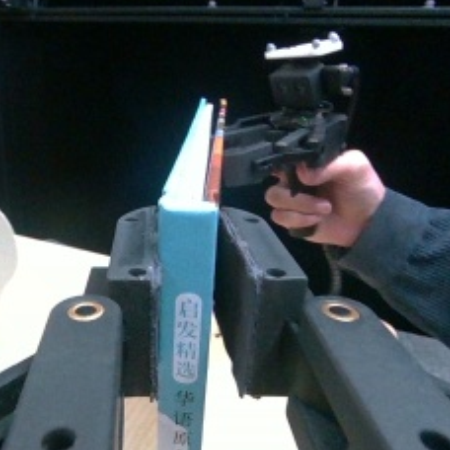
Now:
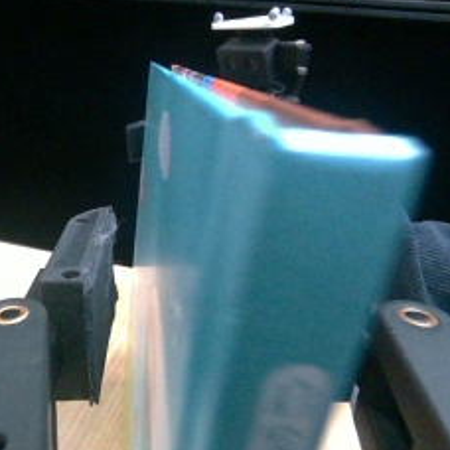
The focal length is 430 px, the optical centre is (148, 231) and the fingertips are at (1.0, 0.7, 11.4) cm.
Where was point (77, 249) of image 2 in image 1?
[136, 247]
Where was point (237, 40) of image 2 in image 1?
[288, 66]
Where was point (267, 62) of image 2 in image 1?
[312, 85]
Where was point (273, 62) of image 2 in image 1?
[319, 84]
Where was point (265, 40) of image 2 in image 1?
[311, 66]
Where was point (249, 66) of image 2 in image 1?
[297, 89]
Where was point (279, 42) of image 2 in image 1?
[325, 66]
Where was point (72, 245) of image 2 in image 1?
[129, 244]
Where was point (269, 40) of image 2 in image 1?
[315, 65]
